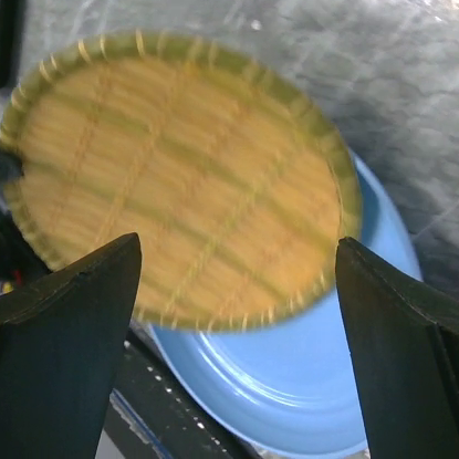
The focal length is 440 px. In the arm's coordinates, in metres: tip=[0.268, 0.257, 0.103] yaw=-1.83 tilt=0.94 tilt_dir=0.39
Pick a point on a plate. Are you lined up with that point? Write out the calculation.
Plate: pixel (278, 384)
Spot straight below the gripper: (329, 212)
Offset right in the image ≈ -0.043 m
Offset up in the image ≈ -0.117 m
Image right, in the arm's axes = (cos(yaw), sin(yaw)) = (cos(-1.83), sin(-1.83)) = (-0.256, -0.967)
Image up, in the arm's axes = (-sin(yaw), cos(yaw)) = (0.967, -0.256)
Move = offset right × image right + offset up × image up = -0.043 × (-0.256, -0.967) + (-0.117) × (0.967, -0.256) = (-0.102, 0.072) m
Goal = tip + move = (0.268, 0.257) + (-0.102, 0.072) = (0.166, 0.329) m
Distance to move = √((-0.102)² + 0.072²) = 0.125 m
Lined up (within 0.02 m)? 0.125 ≥ 0.02, so no
